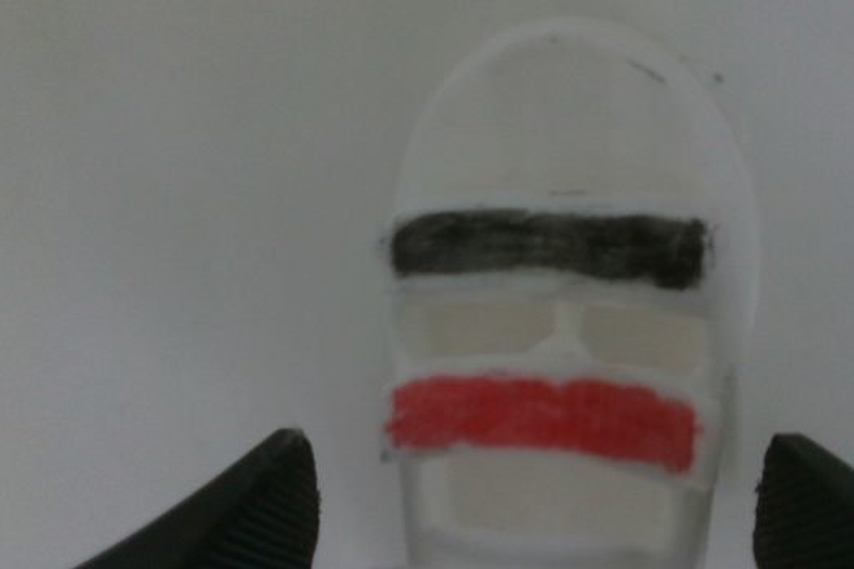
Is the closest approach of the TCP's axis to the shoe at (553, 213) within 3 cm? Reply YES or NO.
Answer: NO
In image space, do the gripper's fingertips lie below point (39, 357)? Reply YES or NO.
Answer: YES
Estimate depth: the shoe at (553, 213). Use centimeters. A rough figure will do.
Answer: 12
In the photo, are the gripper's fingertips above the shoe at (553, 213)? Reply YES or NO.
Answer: NO
